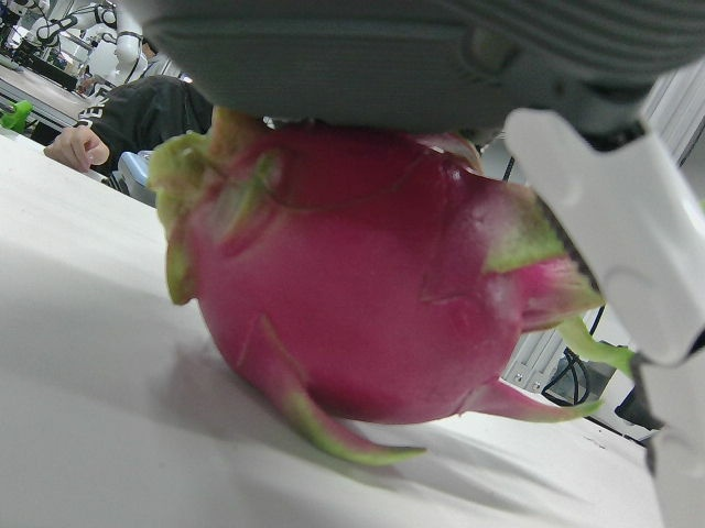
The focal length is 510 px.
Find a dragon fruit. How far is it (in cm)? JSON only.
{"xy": [368, 277], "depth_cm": 13.3}
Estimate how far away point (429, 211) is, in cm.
13.1
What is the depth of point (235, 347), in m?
0.15
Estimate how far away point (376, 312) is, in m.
0.14
